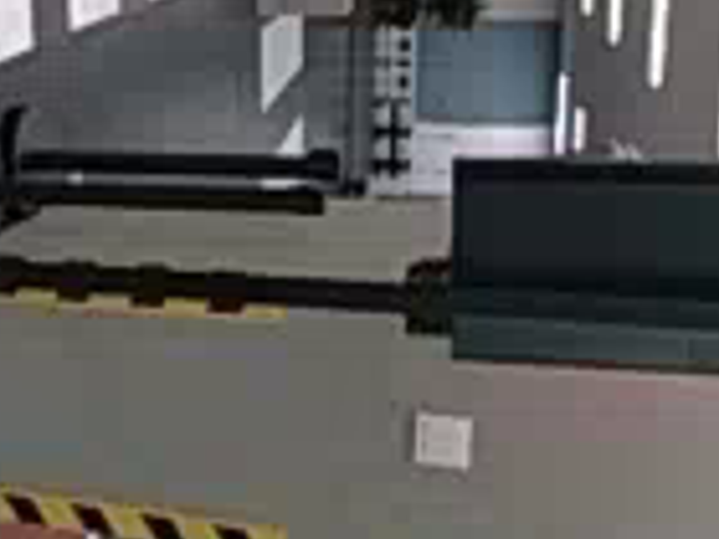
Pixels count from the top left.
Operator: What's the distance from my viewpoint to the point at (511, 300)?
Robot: The camera is 178.4cm from the point at (511, 300).
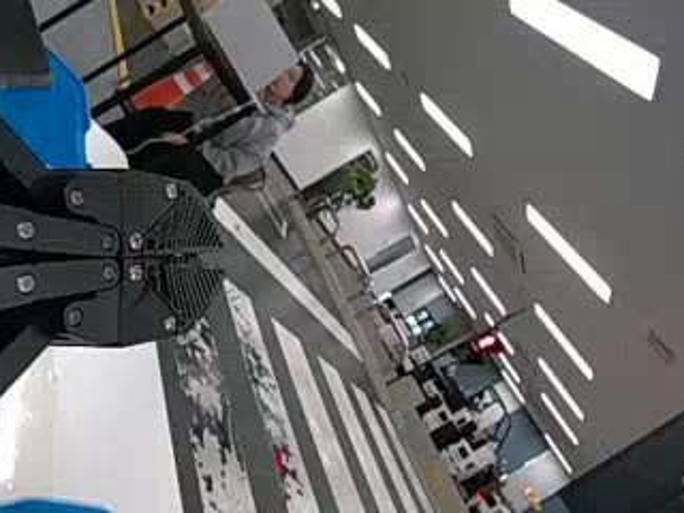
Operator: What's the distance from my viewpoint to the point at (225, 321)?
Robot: The camera is 304.3cm from the point at (225, 321).
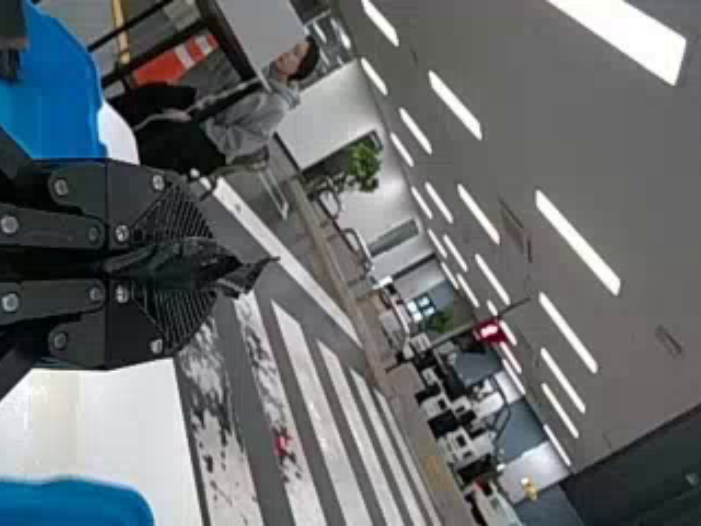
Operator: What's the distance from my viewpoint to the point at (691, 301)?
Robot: The camera is 322.4cm from the point at (691, 301).
